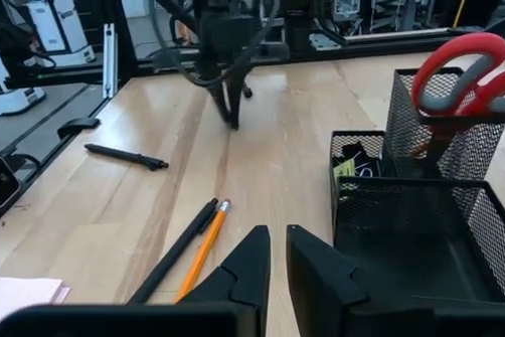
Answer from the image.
If a depth map placed the red-handled scissors at 487,44 at the distance where the orange pencil at 216,225 really is, would the mapped distance for the red-handled scissors at 487,44 be too high or too low?
Too high
Pushing the red-handled scissors at 487,44 in a straight line until it touches the black pen at 152,162: which way does the red-handled scissors at 487,44 travel in the camera's view, right or left?
Left
If pixel size alone were used to judge real size, would that method overestimate or underestimate the red-handled scissors at 487,44 relative to the orange pencil at 216,225?
Overestimate
If the orange pencil at 216,225 stays put and the red-handled scissors at 487,44 is nudged so they touch, which way is the red-handled scissors at 487,44 nudged, left or right, as the camera sees it?
Left
Which vertical rule-of-thirds line is the black pen at 152,162 farther from: right or left?
Right
